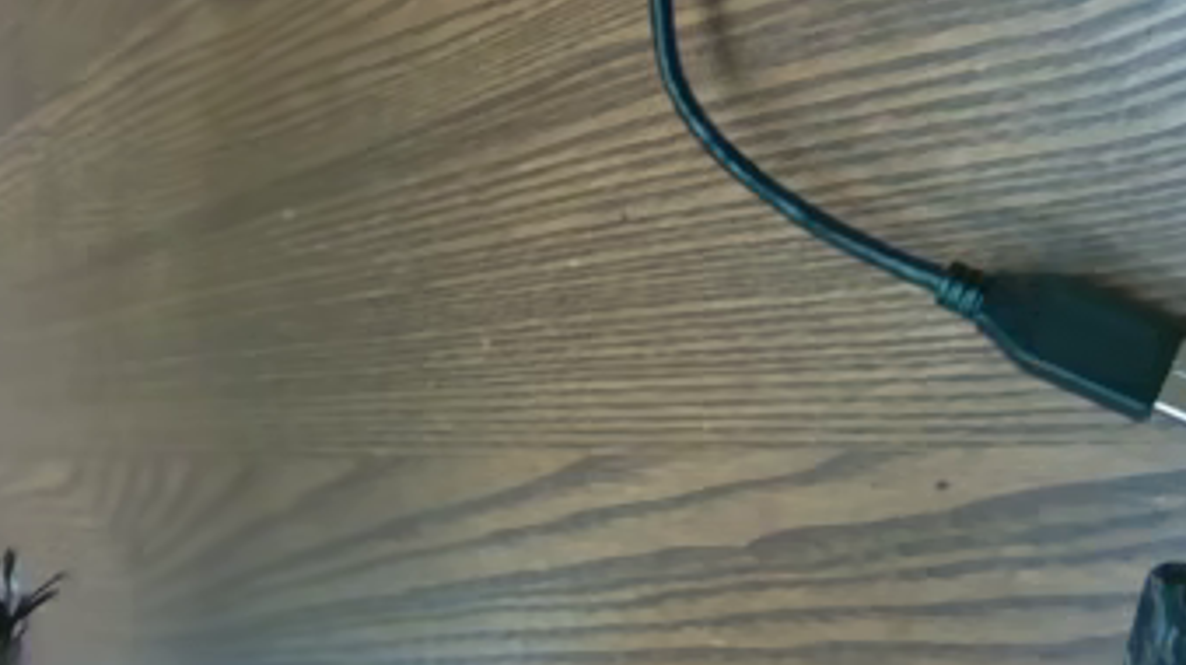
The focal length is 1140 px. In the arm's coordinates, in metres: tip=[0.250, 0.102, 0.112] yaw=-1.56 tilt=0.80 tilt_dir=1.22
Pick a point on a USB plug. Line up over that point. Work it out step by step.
USB plug: pixel (1100, 344)
Where the gripper would land: (1084, 341)
Offset right in the image ≈ 0.002 m
Offset up in the image ≈ 0.000 m
Image right, in the arm's axes = (cos(yaw), sin(yaw)) = (cos(-1.56), sin(-1.56)) = (0.011, -1.000)
Image up, in the arm's axes = (-sin(yaw), cos(yaw)) = (1.000, 0.011)
Move = offset right * image right + offset up * image up = 0.002 * (0.011, -1.000) + 0.000 * (1.000, 0.011) = (0.000, -0.002) m
New position = tip + move = (0.250, 0.102) + (0.000, -0.002) = (0.250, 0.100) m
Distance to move = sqrt(0.000^2 + (-0.002)^2) = 0.002 m
Lined up before the move (within 0.02 m)? 0.002 < 0.02, so yes
